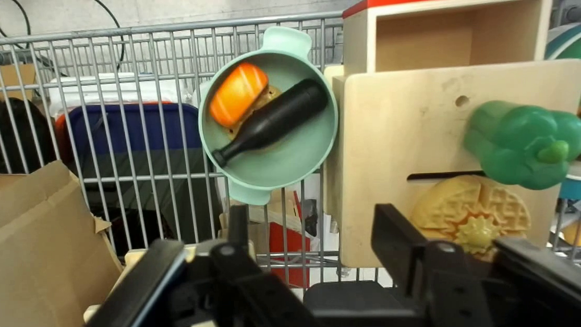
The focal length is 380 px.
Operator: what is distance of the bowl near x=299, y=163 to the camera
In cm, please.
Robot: 36 cm.
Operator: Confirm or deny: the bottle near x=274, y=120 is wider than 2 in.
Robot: No.
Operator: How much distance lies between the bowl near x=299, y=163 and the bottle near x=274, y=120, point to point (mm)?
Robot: 52 mm.
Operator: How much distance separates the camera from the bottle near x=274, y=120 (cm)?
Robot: 33 cm.
